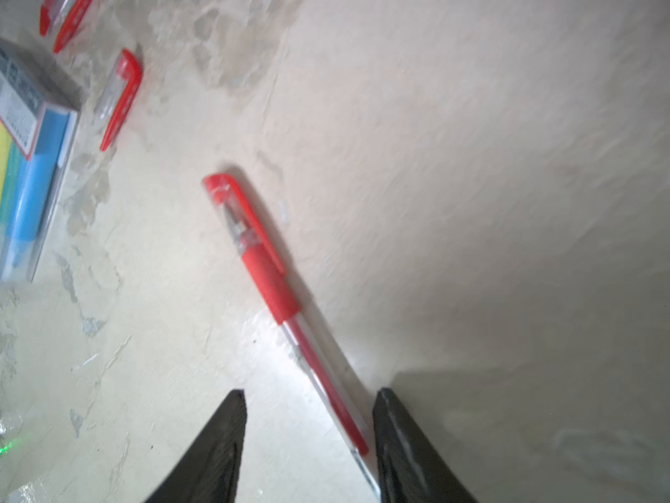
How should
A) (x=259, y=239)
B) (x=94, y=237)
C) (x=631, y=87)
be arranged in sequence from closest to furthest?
(x=631, y=87) < (x=259, y=239) < (x=94, y=237)

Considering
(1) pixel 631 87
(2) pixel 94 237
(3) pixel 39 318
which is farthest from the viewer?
(3) pixel 39 318

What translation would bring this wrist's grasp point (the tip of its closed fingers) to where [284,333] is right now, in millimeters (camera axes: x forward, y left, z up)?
(18, 13, 19)

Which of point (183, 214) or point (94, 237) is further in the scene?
point (94, 237)

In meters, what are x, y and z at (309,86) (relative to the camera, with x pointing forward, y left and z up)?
(0.105, 0.010, 0.058)

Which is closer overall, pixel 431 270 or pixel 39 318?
pixel 431 270

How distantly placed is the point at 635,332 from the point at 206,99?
0.164 metres

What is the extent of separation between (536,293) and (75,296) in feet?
0.818

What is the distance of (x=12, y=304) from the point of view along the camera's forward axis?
214mm

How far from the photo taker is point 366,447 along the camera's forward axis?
104 mm

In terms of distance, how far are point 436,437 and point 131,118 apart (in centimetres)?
19.7

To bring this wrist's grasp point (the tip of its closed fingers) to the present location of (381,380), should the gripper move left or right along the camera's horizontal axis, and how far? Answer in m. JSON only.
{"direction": "right", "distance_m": 0.024}

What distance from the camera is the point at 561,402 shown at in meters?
0.083

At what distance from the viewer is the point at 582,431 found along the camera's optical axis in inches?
3.23

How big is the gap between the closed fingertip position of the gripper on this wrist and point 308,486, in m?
0.044

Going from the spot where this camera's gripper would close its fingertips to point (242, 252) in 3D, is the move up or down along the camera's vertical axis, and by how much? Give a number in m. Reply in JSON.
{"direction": "up", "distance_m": 0.049}

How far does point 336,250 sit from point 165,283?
9.8 centimetres

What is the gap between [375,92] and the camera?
9.7 cm

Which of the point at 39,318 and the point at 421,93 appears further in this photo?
the point at 39,318

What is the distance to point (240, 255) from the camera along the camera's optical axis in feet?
0.385

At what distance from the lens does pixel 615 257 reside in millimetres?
78

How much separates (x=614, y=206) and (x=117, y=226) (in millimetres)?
212

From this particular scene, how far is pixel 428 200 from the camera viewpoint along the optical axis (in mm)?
93

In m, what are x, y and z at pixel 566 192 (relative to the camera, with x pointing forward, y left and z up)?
(0.080, -0.060, 0.015)

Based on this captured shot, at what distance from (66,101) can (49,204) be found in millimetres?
69

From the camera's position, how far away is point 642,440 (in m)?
0.078

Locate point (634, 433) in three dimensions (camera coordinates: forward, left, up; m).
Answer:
(0.078, -0.074, -0.043)
